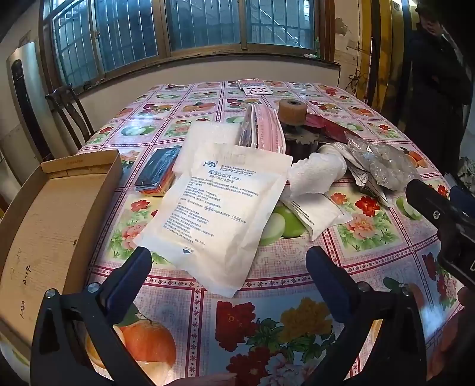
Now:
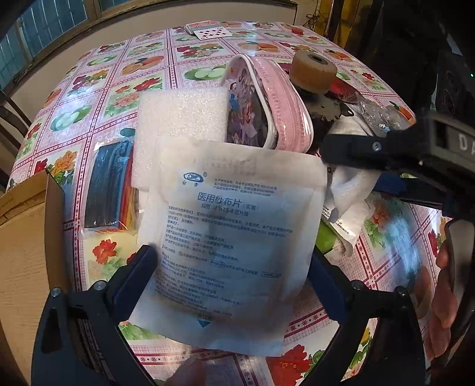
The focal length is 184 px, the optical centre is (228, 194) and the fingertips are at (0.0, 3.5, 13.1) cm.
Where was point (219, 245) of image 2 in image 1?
[212, 198]
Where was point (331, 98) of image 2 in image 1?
[312, 132]
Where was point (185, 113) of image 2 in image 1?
[214, 135]
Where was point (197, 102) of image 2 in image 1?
[222, 130]
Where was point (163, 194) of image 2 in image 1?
[190, 171]
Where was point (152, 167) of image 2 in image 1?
[188, 161]
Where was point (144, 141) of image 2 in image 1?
[187, 147]
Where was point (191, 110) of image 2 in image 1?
[218, 134]
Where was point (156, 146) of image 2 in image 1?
[194, 149]
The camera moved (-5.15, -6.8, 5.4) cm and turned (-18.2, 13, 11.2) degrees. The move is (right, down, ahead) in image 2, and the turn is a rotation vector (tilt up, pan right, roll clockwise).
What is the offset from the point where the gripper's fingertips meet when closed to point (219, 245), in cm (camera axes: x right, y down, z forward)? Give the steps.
Same point in image 1: (212, 198)
Lens distortion: small
Without the rotation = (212, 198) rotated by (18.2, -13, -11.2) degrees = (162, 145)
Parallax in y = 145 - 245 = -100 px
Pixels from centre = 145 - 194 = -49 px
Depth = (focal length * move down - pixels from centre * move ahead) / parallax = (184 * (-6.8) - (-49) * 5.4) / (-100) = (-1251.2 - (-264.6)) / (-100) = -986.6 / (-100) = 9.9 cm
Right of the camera = (x - centre x) * depth / focal length = (219 - 228) * 9.9 / 184 = -0.5 cm
Down from the camera = (y - centre y) * depth / focal length = (245 - 194) * 9.9 / 184 = 2.7 cm
Offset = (right, down, depth) - fingertips = (-0.5, 2.7, 9.9) - (0.0, 3.5, 13.1) = (-0.5, -0.8, -3.2) cm
Is that point where the fingertips would close? maybe
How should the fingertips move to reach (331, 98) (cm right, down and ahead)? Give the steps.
Same point in image 1: (312, 132)
Lens distortion: too large to triangulate
Estimated depth ≈ 12.7 cm
Right of the camera ≈ 9.2 cm
Down from the camera ≈ -8.5 cm
Offset = (right, down, depth) - fingertips = (9.2, -8.5, 12.7) - (0.0, 3.5, 13.1) = (9.2, -12.0, -0.4) cm
Is that point where the fingertips would close? no
